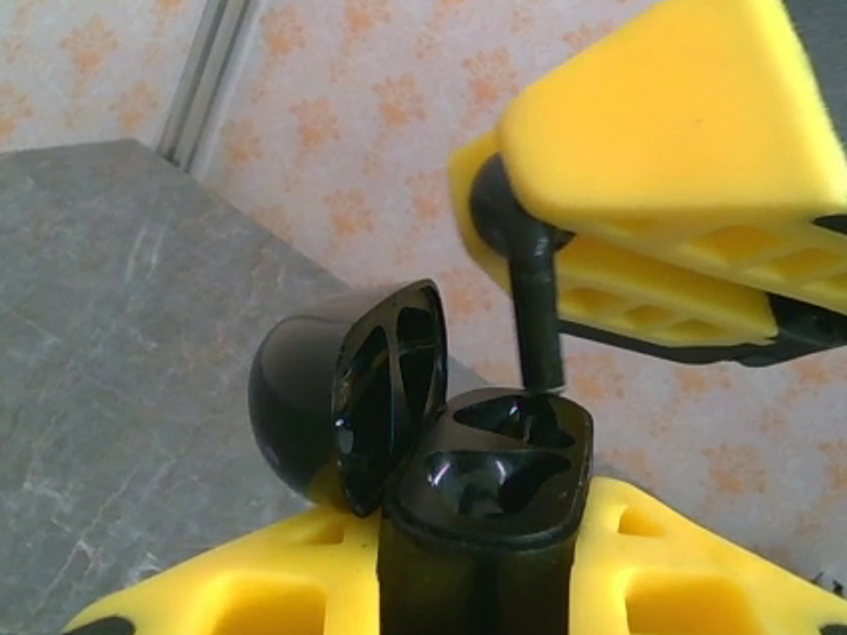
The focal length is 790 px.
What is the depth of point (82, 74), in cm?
68.1
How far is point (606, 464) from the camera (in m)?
0.675
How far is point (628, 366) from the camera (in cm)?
69.2
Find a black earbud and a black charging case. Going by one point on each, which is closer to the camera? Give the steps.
Black earbud: pixel (536, 312), depth ≈ 9.7 cm
Black charging case: pixel (476, 542), depth ≈ 7.0 cm
Comparison: 7.0 < 9.7
Answer: black charging case
